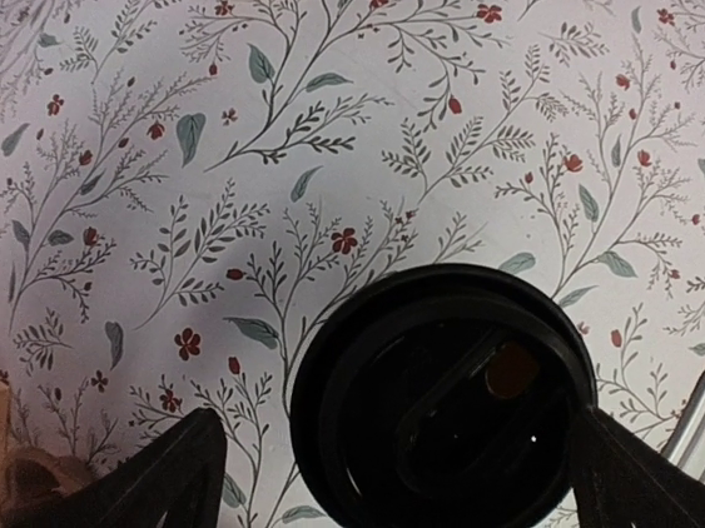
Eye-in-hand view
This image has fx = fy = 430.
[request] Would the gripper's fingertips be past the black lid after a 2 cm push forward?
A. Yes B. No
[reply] A.
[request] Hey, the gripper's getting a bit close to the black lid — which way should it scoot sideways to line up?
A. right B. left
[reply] A.
